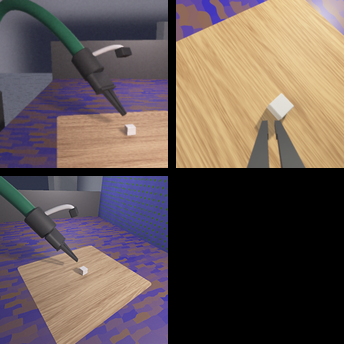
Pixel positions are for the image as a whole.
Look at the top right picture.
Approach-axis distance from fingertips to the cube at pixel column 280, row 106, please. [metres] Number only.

0.031

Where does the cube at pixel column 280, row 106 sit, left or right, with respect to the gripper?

right

